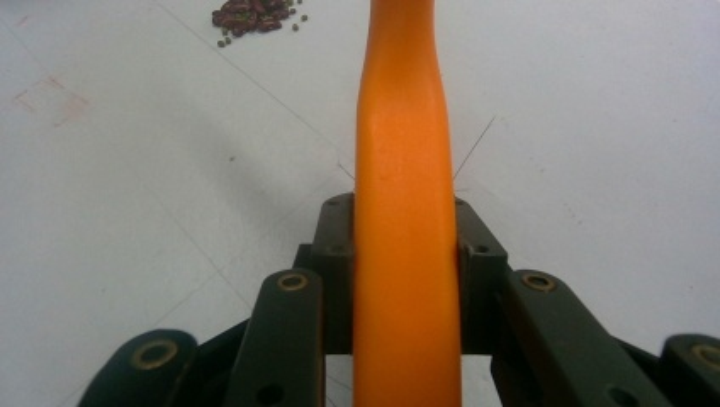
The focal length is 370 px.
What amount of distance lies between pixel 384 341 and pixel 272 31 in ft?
0.824

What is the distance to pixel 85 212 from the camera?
0.641 ft

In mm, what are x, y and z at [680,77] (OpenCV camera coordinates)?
(214, -85, 244)

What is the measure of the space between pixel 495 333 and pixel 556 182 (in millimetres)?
156

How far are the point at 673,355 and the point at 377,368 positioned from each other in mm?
50

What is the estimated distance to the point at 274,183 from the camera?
0.204 metres

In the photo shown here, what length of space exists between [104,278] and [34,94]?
0.148m

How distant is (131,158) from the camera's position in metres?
0.212

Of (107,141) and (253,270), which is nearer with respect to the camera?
(253,270)

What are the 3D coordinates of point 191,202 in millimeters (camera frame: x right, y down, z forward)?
(-90, -1, 198)

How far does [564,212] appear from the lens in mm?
196

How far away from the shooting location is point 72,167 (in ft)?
0.686

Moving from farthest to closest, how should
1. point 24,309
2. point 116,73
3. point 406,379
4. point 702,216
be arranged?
point 116,73
point 702,216
point 24,309
point 406,379

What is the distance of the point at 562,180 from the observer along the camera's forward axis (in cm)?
20.6

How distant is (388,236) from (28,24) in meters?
0.337

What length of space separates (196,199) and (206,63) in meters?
0.106

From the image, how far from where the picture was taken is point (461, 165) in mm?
211

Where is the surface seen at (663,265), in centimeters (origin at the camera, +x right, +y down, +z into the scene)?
(15.2, 3.1, 18.3)

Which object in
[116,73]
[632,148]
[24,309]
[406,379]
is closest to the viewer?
[406,379]

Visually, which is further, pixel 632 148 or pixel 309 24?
pixel 309 24

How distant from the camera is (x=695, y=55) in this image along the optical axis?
0.834 ft

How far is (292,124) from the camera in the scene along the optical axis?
0.733 feet

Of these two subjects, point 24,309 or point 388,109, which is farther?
point 24,309
